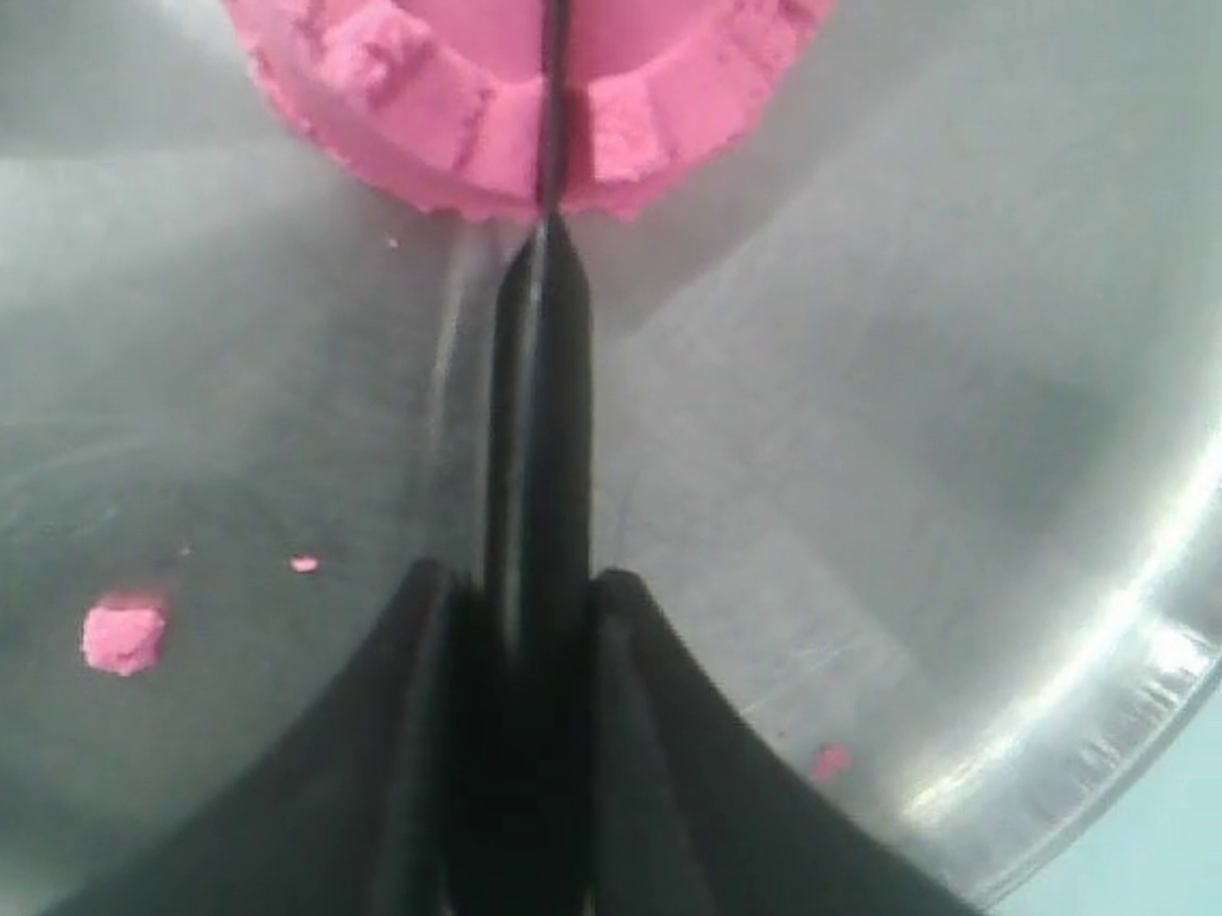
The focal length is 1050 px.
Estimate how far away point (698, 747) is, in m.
0.090
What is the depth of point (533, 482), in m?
0.107
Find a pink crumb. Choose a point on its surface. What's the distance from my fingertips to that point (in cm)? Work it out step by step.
Where the fingertips would meet: pixel (529, 703), depth ≈ 12.0 cm
Pink crumb: pixel (125, 626), depth ≈ 13.4 cm
Forward = object depth − fingertip depth = 13.4 − 12.0 = 1.4 cm
Right of the fingertips ≈ -5.1 cm
Down from the fingertips ≈ -0.6 cm
Straight-line distance = √(forward² + right² + down²) = √(1.4² + (-5.1)² + (-0.6)²) = 5.3 cm
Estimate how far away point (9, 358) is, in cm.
12.9
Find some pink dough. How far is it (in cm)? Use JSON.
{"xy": [401, 63], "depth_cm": 10.4}
